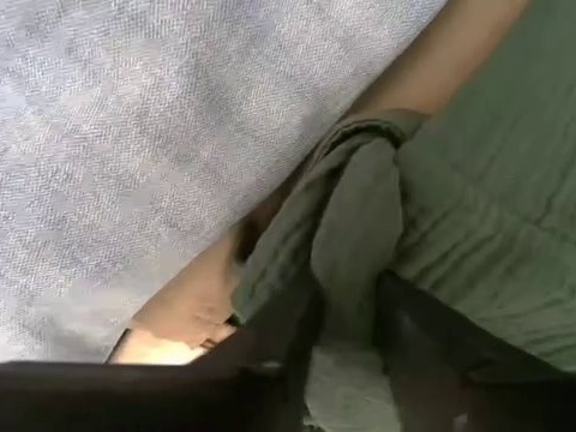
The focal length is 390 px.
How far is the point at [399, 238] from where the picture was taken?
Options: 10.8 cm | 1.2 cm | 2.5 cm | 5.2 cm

10.8 cm

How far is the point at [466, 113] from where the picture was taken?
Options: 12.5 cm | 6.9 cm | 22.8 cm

12.5 cm

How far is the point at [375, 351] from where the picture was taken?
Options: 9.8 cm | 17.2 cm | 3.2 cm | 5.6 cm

9.8 cm

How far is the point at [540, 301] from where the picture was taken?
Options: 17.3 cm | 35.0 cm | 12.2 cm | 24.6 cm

12.2 cm

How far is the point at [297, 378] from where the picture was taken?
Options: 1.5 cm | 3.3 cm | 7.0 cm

7.0 cm

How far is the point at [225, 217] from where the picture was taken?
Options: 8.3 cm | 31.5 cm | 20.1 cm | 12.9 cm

12.9 cm

